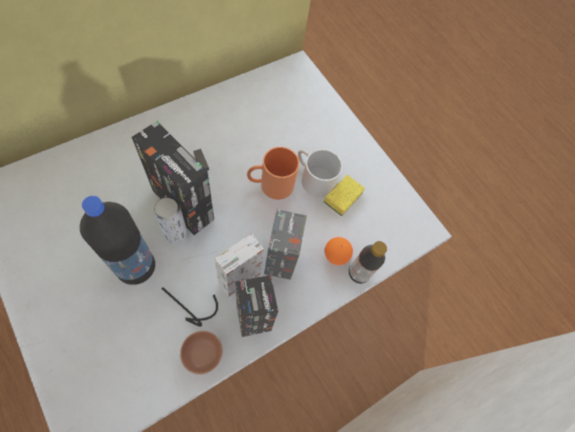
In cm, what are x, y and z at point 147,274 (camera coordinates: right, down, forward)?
(-30.6, 12.9, 92.8)

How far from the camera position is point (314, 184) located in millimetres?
1030

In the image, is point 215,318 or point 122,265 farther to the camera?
point 215,318

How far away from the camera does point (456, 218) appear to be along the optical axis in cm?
193.4

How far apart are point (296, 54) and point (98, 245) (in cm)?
84.6

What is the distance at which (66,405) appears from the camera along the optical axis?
0.83 metres

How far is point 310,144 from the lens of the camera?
114.4 centimetres

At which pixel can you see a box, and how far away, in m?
(175, 175), 0.810 m

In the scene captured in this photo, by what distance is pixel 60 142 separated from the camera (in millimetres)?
1088

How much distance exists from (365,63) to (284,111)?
1.30 m

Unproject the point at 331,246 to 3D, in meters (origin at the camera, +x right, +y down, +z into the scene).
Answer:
(0.099, 0.069, 0.965)

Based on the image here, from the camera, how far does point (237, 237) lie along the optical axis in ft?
3.31

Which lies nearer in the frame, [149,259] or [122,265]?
[122,265]

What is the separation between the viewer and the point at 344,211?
3.401ft

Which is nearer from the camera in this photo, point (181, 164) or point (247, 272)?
point (181, 164)

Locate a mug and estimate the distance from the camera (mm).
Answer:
(278, 166), 1078 mm

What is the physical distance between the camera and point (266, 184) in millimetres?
1022

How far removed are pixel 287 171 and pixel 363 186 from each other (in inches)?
7.68

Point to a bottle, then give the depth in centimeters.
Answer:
[116, 240], 73.0 centimeters

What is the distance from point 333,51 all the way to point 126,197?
166.1cm
